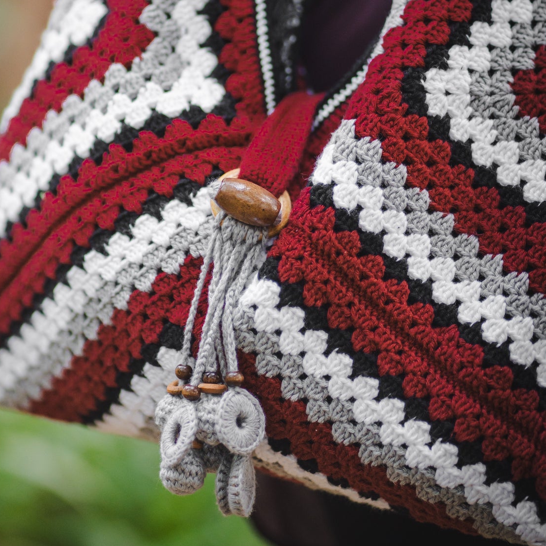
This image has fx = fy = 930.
- estimated width of the small wooden bead at (247, 202): 0.021 m
- true-size winner the crochet tassel loop at (214, 373) vs the small wooden bead at (247, 202): The crochet tassel loop
- real distance the small wooden bead at (247, 202) to the crochet tassel loop at (214, 373): 0.092 m
